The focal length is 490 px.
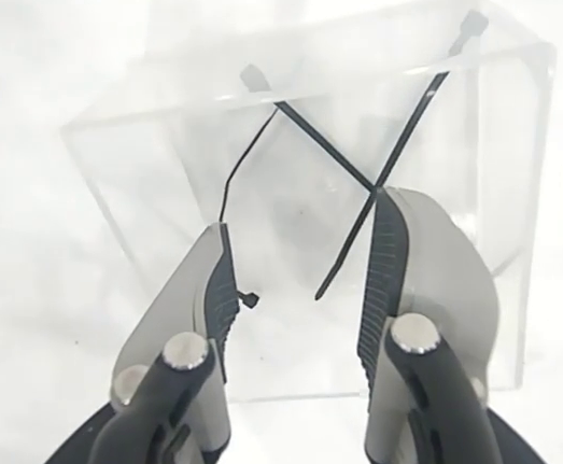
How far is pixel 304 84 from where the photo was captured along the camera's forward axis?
0.127 metres

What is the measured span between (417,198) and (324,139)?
39mm

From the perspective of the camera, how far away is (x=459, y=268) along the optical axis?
0.091 meters

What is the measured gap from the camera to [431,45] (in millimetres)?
118

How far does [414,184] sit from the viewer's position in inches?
5.53

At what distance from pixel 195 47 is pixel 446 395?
0.332 feet

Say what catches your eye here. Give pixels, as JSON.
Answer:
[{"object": "clear plastic box", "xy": [506, 209]}]

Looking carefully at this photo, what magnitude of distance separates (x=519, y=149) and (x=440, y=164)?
22 millimetres

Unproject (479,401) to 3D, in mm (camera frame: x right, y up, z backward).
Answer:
(33, -27, -77)

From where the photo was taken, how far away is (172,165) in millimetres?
146

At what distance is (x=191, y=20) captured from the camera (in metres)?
0.121

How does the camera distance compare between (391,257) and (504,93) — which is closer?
(391,257)

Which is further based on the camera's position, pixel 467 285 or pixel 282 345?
pixel 282 345

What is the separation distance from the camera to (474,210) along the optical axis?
143mm

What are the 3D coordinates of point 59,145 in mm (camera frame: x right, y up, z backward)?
(-67, 26, -147)

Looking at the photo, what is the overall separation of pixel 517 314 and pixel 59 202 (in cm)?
16.1

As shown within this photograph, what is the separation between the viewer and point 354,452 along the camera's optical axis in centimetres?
22.8

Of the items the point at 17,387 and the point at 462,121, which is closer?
the point at 462,121
